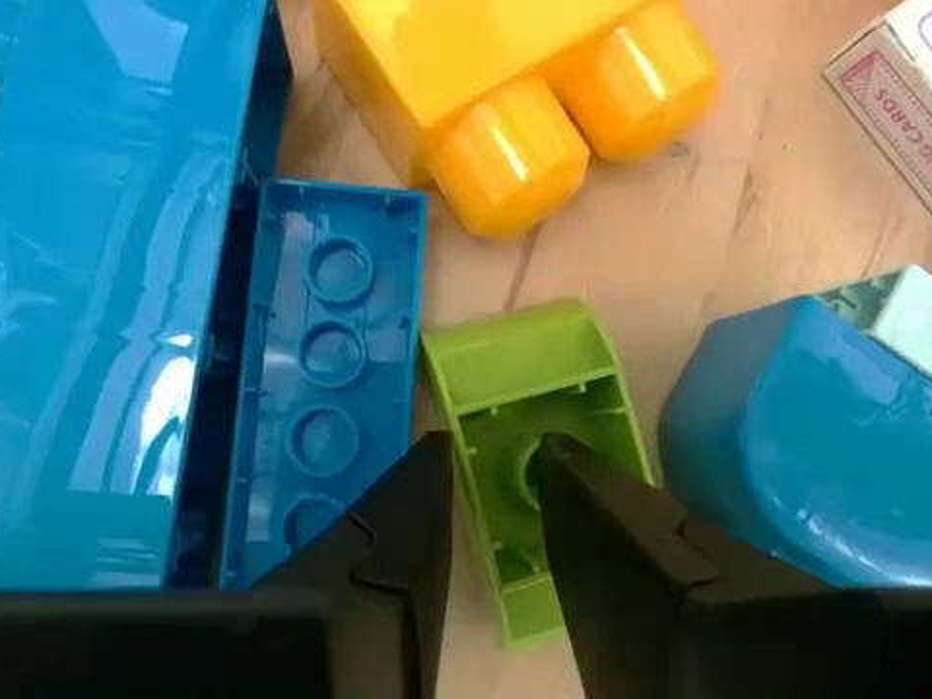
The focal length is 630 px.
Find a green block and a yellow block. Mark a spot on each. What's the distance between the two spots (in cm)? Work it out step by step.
Green block: pixel (901, 307), depth ≈ 10.8 cm
Yellow block: pixel (470, 76), depth ≈ 10.6 cm
Difference in the image plane ≈ 8.5 cm
Depth difference = 10.8 - 10.6 = 0.2 cm
Straight-line distance = √(difference in the image plane² + depth difference²) = √(8.5² + 0.2²) = 8.5 cm
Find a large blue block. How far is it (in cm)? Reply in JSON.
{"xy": [830, 455], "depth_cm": 10.4}
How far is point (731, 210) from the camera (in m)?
0.141
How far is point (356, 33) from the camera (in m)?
0.106
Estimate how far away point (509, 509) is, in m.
0.118
